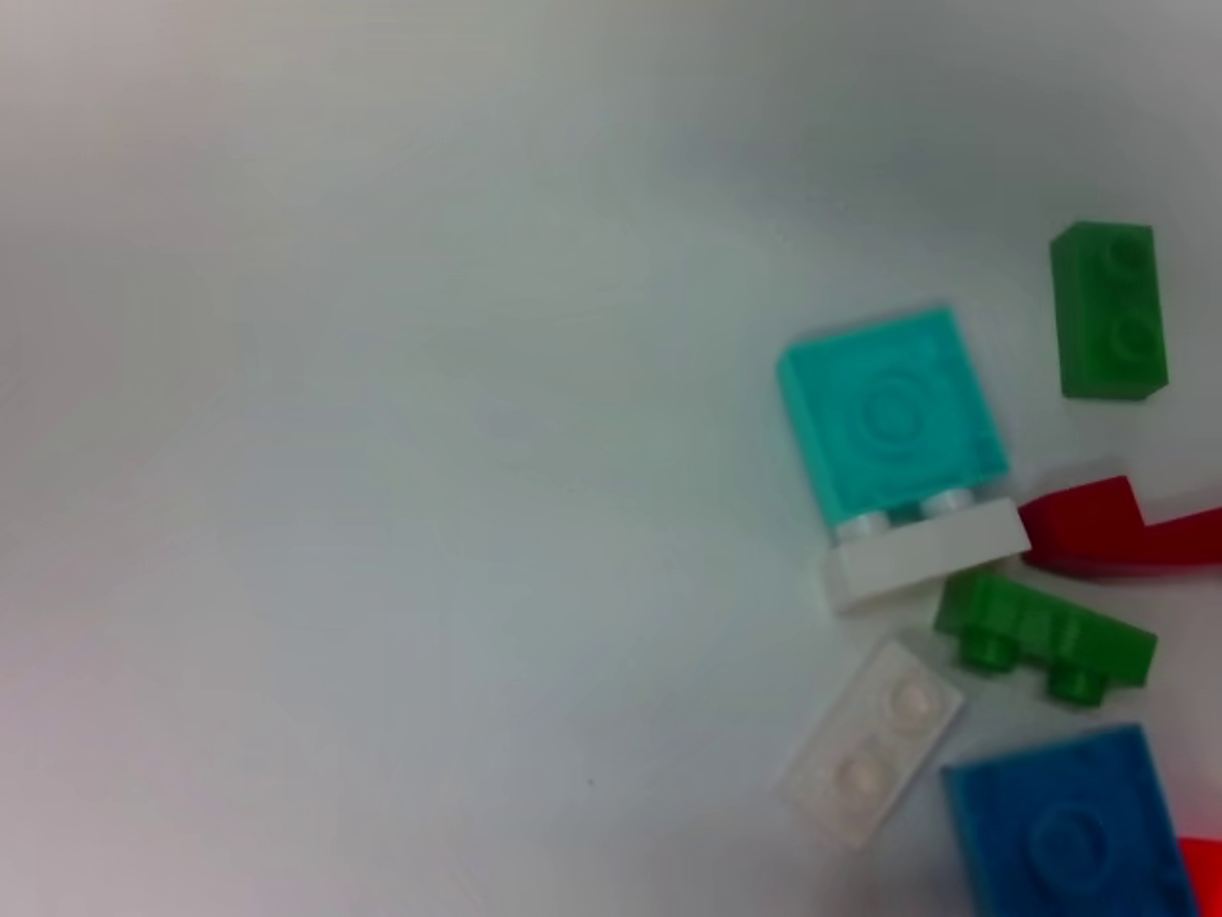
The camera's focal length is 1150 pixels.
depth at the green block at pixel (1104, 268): 21.6 cm
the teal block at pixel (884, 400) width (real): 3.3 cm
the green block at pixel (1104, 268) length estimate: 3.3 cm
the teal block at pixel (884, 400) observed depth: 20.4 cm
